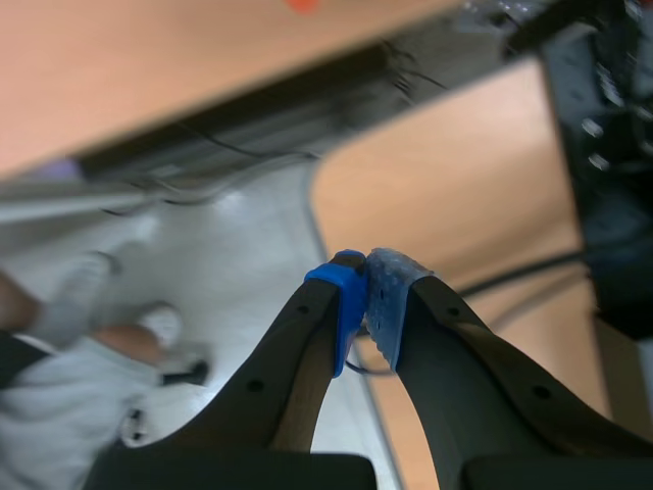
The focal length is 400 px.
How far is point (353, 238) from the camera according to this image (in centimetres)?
39.6

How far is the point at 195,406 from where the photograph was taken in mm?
1273

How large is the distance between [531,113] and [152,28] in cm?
35.6

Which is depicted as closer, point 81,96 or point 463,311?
point 463,311

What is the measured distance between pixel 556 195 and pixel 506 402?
14.71 inches

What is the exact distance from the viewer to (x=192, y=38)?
0.366m

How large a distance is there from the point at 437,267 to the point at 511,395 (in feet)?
1.118

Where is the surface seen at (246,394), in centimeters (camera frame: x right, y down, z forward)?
(-1.4, 2.4, 6.7)

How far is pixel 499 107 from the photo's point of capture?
0.365 meters

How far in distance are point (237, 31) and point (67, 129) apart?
0.194 m

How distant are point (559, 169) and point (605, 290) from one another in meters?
0.124

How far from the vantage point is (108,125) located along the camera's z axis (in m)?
0.391

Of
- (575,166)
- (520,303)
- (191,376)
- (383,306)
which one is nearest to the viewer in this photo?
(383,306)

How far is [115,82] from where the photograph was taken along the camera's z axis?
0.380m

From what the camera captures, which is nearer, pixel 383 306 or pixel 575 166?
pixel 383 306

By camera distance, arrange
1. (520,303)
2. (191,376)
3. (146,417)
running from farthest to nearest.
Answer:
(146,417), (191,376), (520,303)

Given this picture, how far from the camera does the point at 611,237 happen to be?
371 mm

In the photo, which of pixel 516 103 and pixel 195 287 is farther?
pixel 195 287

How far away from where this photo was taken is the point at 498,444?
68mm

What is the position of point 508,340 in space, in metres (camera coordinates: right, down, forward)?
(0.182, 0.089, 0.408)

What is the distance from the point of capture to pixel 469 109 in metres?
0.367

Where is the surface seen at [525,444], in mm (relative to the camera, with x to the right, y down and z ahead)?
(30, 29, 61)

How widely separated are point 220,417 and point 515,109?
38.9cm
